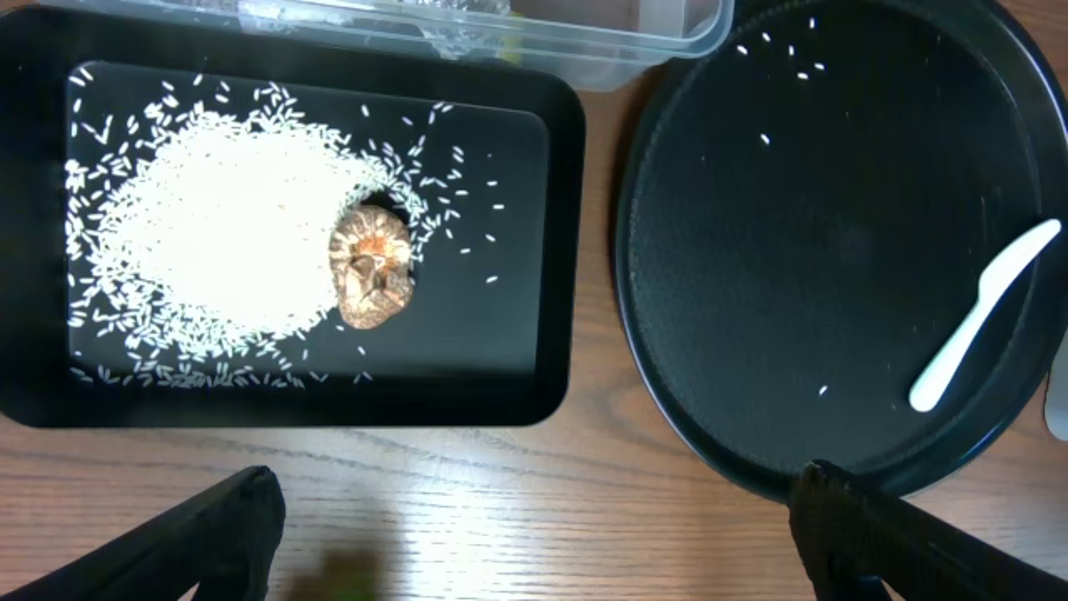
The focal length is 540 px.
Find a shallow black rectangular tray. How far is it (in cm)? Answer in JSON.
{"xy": [469, 356], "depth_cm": 32.3}
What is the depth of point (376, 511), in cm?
31.9
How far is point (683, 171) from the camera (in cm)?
33.9
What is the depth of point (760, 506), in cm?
37.6
